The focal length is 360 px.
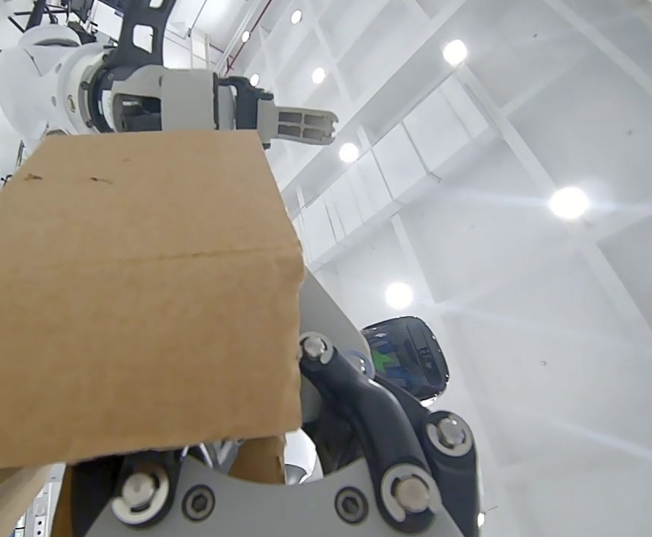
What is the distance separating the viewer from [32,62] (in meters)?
0.229

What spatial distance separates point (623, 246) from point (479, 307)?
4.566 feet

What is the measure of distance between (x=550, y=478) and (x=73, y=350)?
4.559 metres

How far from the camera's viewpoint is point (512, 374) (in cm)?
392.7

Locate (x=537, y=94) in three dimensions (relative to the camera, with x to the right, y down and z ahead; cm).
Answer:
(231.6, -191.4, 412.6)

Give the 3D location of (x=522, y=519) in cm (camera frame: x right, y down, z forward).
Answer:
(188.9, 240.8, 367.5)

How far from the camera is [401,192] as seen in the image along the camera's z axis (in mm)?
5194

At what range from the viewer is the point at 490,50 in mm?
4555

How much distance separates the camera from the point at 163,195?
84 mm

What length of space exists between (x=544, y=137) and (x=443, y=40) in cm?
215.8

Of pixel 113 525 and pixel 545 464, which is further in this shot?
pixel 545 464

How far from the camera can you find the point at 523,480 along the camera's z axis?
373.0cm

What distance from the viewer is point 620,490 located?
3.237 metres

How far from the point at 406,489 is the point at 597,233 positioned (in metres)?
4.393

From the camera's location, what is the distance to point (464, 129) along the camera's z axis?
15.351ft

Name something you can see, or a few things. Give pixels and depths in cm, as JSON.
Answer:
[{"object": "carton", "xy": [105, 313], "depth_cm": 5.7}]

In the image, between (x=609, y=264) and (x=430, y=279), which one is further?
(x=430, y=279)

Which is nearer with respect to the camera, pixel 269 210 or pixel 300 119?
pixel 269 210
